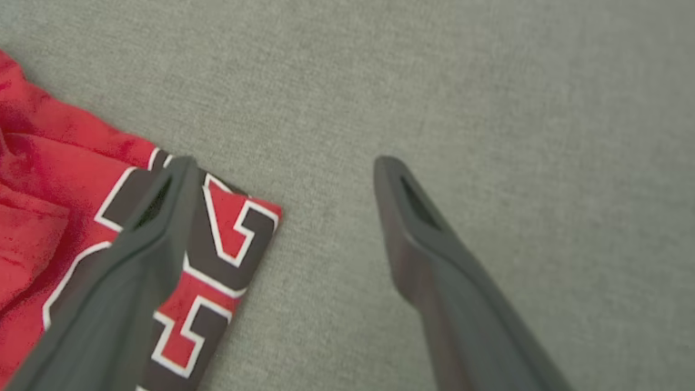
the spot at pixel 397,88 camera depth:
23.4 centimetres
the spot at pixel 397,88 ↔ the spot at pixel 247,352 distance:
14.8 centimetres
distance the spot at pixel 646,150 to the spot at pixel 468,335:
20.8 centimetres
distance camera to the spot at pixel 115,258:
7.3 centimetres
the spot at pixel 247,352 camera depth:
20.3 centimetres
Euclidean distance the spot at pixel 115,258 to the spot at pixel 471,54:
21.8 centimetres
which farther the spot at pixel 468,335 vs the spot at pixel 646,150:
the spot at pixel 646,150
